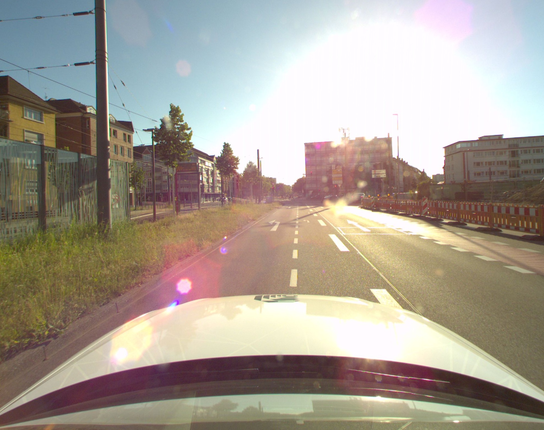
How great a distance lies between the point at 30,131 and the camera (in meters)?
35.0

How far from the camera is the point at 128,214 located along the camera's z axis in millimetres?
10571

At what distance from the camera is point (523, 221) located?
12.6 metres

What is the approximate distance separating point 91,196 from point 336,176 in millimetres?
46194

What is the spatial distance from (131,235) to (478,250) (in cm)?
999

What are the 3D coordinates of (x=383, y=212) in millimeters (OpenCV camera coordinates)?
(9215, -232, 22075)

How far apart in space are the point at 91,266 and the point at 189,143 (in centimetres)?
790

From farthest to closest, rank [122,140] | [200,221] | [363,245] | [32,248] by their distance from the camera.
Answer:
[122,140], [200,221], [363,245], [32,248]

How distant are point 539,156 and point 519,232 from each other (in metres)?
92.9

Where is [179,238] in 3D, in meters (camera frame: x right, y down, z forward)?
(-2.75, 0.67, 8.03)

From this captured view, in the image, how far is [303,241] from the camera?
349 inches

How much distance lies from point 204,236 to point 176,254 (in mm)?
2165

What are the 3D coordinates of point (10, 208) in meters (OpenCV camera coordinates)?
(-6.25, -0.15, 6.41)

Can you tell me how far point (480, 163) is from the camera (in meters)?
76.8

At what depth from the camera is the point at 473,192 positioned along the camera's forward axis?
1153 inches

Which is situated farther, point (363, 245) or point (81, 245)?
point (363, 245)

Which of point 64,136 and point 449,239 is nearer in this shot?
point 449,239

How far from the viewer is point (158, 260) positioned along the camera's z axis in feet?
18.2

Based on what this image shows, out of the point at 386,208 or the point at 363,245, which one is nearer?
the point at 363,245

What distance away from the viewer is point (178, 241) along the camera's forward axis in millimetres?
7853

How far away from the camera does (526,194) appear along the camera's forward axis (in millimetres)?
20342

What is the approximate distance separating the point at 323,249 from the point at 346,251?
0.66 metres

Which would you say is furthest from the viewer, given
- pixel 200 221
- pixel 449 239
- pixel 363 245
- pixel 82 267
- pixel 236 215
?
pixel 236 215
